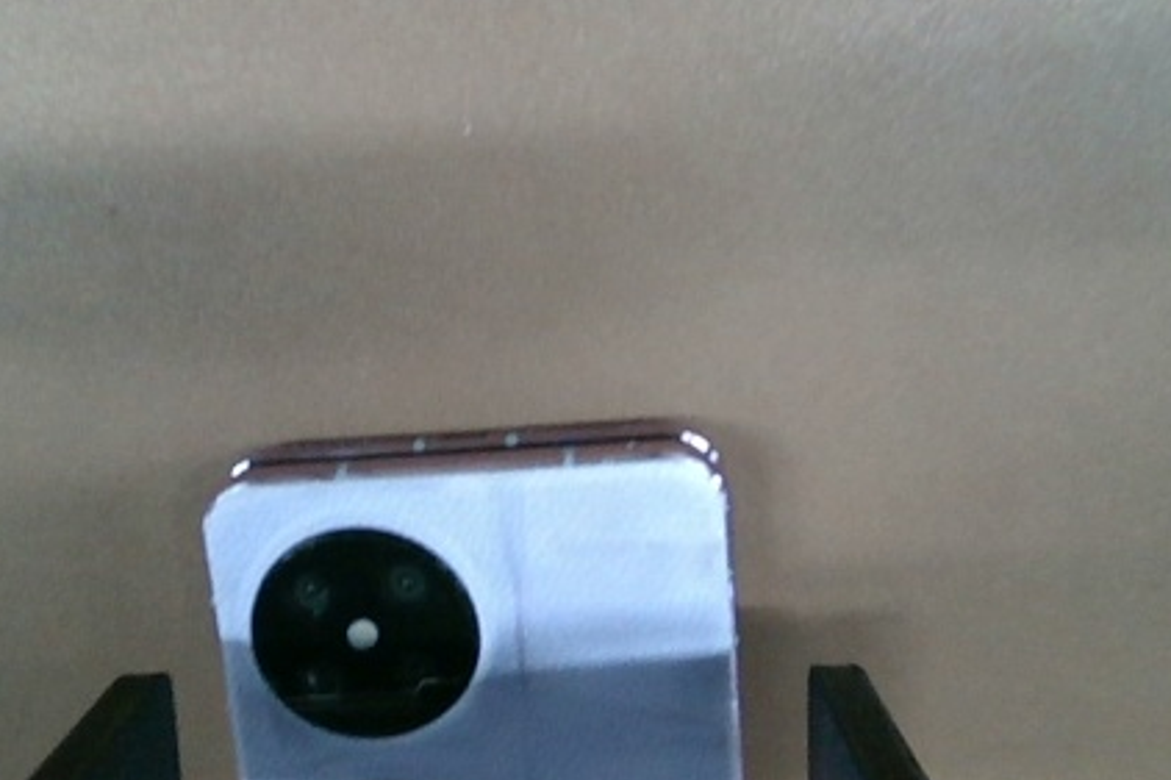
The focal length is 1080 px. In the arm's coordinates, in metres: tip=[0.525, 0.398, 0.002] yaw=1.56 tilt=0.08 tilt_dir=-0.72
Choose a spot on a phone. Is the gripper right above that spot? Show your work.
Phone: pixel (475, 725)
Where the gripper would land: (493, 686)
Offset right in the image ≈ 0.000 m
Offset up in the image ≈ 0.003 m
Image right, in the arm's axes = (cos(yaw), sin(yaw)) = (cos(1.56), sin(1.56)) = (0.011, 1.000)
Image up, in the arm's axes = (-sin(yaw), cos(yaw)) = (-1.000, 0.011)
Move = offset right × image right + offset up × image up = 0.000 × (0.011, 1.000) + 0.003 × (-1.000, 0.011) = (-0.003, 0.000) m
Goal = tip + move = (0.525, 0.398) + (-0.003, 0.000) = (0.522, 0.398) m
Length of the move = √((-0.003)² + 0.000²) = 0.003 m
Lined up (within 0.02 m)? 0.003 < 0.02, so yes
